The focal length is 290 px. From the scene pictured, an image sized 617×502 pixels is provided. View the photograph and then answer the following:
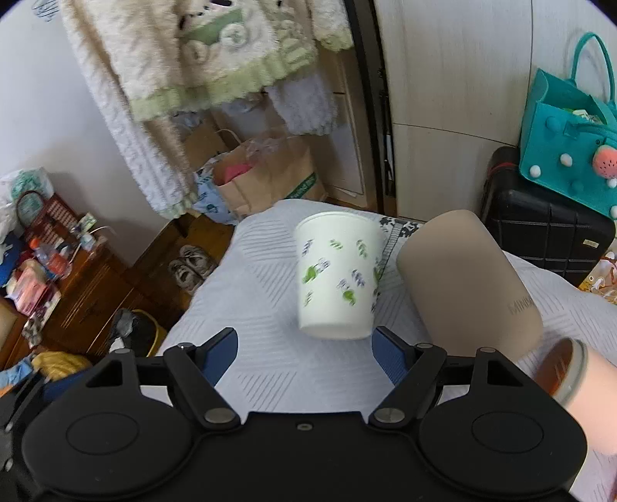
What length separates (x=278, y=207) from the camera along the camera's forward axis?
31.4cm

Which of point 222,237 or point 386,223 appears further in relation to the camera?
point 222,237

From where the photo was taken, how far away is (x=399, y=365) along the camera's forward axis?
3.88 inches

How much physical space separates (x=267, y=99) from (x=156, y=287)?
859mm

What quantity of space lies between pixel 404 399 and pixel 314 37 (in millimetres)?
689

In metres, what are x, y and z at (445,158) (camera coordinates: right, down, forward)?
(0.391, -0.302, 0.685)

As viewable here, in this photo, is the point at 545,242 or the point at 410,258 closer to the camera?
the point at 410,258

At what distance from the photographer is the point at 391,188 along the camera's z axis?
1107 millimetres

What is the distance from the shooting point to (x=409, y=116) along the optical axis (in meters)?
0.636

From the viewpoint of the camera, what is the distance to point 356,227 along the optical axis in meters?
0.200

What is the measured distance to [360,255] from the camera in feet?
0.640

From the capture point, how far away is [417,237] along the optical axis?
0.607 ft

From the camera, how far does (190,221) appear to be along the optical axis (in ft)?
4.754

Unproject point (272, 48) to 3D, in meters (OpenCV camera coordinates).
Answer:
(-0.052, -0.360, 0.371)

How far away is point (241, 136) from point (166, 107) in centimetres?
89.8

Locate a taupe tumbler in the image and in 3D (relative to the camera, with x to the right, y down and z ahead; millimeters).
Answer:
(468,288), at (99, 13, 153)

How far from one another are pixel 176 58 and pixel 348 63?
0.600 metres
